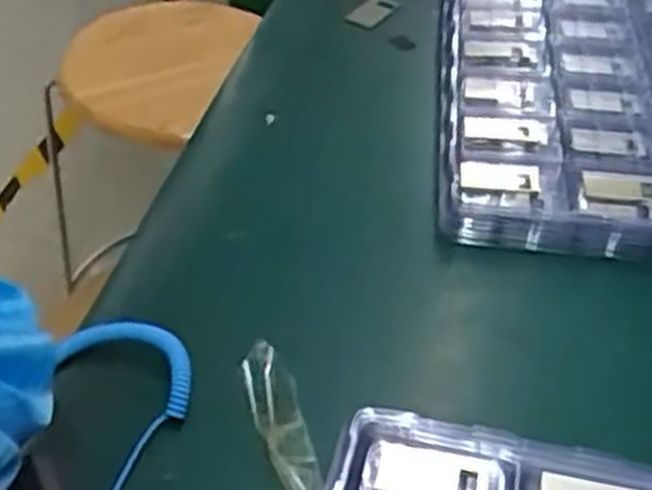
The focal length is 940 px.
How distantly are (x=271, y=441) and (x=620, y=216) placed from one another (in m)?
0.23

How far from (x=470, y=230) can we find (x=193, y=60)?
0.64 m

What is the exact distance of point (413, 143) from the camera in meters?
0.55

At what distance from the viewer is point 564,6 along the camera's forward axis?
665 mm

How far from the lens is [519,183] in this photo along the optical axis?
20.45 inches

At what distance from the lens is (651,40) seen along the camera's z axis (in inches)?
25.33

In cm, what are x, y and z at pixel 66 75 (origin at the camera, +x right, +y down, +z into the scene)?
(-29.0, -19.0, 107.2)

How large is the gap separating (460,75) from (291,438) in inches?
11.33

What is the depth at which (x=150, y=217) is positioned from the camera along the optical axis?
53.3 cm

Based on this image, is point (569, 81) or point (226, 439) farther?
point (569, 81)

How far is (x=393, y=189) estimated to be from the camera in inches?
20.06

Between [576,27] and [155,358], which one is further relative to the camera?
[576,27]

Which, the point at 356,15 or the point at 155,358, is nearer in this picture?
the point at 155,358

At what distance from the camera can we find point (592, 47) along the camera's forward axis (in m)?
0.64

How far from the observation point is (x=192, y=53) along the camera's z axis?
42.45 inches

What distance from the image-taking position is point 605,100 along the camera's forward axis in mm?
590

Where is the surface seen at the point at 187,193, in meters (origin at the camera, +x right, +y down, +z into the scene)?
(-0.076, -0.029, 0.528)

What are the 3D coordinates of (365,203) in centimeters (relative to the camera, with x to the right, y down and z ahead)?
(2.1, -2.2, 49.9)

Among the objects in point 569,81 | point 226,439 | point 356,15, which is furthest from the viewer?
point 356,15

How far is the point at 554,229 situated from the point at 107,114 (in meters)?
0.67

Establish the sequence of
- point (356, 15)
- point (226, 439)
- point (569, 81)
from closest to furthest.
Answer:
point (226, 439), point (569, 81), point (356, 15)

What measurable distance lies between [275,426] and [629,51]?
0.38m
